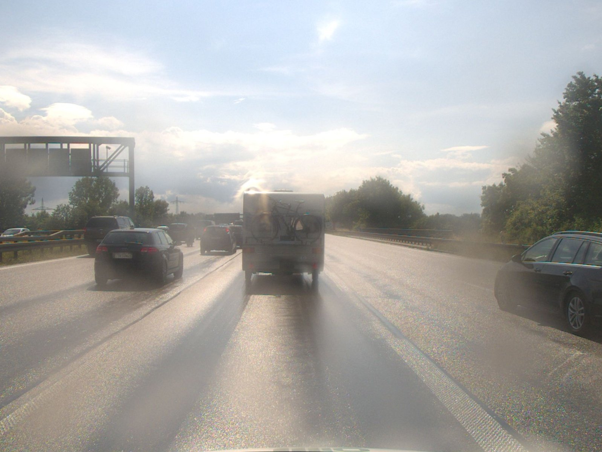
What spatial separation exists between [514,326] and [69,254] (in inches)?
946

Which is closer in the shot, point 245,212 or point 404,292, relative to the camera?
point 404,292

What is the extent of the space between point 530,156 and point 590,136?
827 cm

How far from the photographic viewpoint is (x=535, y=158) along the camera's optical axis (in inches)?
1501

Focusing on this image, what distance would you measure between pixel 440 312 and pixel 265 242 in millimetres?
5591

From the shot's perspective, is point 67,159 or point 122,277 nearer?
point 122,277

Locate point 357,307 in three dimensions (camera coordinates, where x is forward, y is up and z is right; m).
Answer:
(11.62, -1.49, 1.08)

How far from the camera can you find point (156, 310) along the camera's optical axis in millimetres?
10890

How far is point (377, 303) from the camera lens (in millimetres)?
12075

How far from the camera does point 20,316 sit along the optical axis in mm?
9958

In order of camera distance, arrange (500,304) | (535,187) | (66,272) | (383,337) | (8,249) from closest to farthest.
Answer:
(383,337), (500,304), (66,272), (8,249), (535,187)

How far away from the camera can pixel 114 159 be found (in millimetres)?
48063

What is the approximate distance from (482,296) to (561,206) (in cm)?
1977

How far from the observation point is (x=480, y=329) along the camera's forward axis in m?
9.11

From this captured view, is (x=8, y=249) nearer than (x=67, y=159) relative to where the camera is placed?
Yes

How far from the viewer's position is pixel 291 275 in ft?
52.9

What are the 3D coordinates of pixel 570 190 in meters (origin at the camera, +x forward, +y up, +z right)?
(30.72, 1.68, 13.54)

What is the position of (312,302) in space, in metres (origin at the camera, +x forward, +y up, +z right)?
(15.54, -1.86, 0.29)

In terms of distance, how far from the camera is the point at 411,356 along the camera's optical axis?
7.22 metres

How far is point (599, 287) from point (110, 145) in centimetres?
4483

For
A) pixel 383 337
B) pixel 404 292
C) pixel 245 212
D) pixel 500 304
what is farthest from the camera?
pixel 245 212

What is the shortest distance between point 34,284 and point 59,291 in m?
2.10

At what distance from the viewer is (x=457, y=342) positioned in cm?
808
